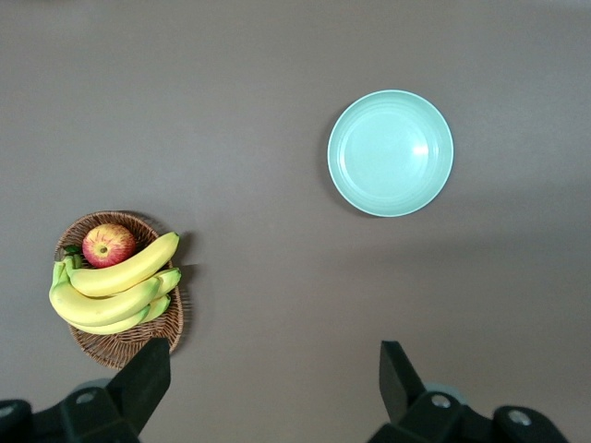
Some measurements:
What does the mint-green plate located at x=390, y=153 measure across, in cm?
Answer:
It measures about 19.9 cm.
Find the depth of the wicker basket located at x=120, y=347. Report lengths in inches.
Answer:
That's 24.8 in.
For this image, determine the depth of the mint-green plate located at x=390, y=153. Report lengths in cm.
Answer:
Roughly 58.4 cm from the viewpoint.
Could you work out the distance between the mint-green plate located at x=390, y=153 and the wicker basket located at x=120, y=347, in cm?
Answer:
~57.4 cm
